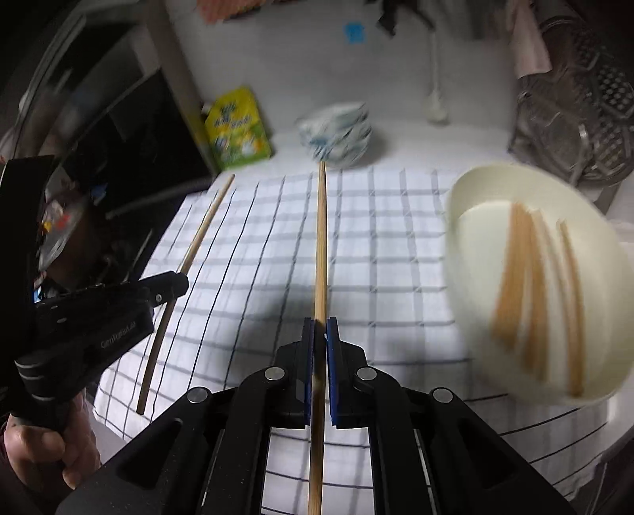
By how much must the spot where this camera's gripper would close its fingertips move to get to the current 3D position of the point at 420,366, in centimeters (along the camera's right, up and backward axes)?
(9.3, -5.2, -6.8)

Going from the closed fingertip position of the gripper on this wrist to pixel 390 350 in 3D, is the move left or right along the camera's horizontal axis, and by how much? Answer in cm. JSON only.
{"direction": "right", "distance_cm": 6.7}

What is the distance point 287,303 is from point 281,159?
34.8 centimetres

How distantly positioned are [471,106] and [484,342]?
1.573 ft

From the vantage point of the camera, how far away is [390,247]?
282 mm

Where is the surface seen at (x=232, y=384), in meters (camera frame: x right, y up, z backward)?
(-0.087, -0.116, -0.219)

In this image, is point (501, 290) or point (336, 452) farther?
point (501, 290)

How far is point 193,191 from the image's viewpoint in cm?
49.3

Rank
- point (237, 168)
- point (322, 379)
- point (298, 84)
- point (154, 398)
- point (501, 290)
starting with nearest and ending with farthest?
point (322, 379)
point (501, 290)
point (154, 398)
point (298, 84)
point (237, 168)

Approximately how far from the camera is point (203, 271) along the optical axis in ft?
1.058

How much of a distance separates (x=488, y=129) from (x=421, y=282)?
1.389 ft

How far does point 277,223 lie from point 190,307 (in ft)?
0.561

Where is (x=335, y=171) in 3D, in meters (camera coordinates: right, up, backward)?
(0.028, 0.155, -0.361)

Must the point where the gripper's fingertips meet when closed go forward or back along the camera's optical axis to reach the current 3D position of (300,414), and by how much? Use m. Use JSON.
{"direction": "back", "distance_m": 0.063}

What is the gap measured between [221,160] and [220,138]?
0.175ft

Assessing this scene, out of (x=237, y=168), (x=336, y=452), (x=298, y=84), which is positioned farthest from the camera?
(x=237, y=168)

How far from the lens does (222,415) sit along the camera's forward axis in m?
0.064

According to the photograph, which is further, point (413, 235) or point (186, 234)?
point (186, 234)

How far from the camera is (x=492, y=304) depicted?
18.8 centimetres

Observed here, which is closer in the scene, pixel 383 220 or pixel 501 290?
pixel 501 290

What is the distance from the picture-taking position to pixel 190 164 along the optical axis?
46.1 centimetres

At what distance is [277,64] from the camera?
1.120 feet

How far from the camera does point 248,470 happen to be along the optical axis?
0.131 feet

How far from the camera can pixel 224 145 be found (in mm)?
463

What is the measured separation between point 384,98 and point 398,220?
28.1 cm

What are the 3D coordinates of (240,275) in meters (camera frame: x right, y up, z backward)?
(-0.100, -0.006, -0.303)

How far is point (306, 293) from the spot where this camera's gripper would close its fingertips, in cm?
13.9
